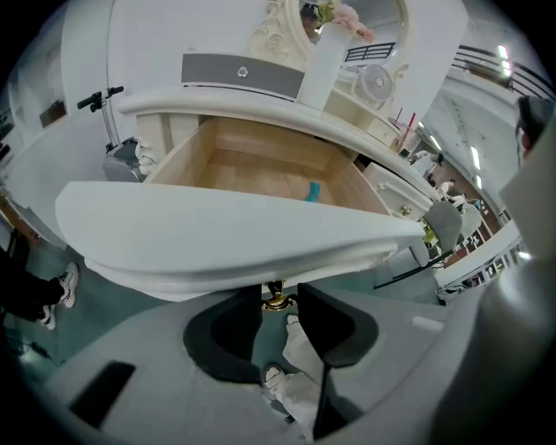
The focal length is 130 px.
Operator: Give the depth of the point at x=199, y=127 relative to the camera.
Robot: 17.2 centimetres.
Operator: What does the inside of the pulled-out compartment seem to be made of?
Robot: Light-coloured wood
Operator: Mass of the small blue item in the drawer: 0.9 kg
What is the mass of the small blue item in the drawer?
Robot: 0.9 kg
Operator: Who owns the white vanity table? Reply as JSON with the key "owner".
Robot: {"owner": "can't tell from the photo"}
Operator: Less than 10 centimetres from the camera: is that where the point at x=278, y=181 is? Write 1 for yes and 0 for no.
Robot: 0
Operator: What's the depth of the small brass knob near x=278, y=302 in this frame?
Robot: 9.5 centimetres.
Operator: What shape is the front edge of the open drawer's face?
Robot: It is gently curved, bowing outward.
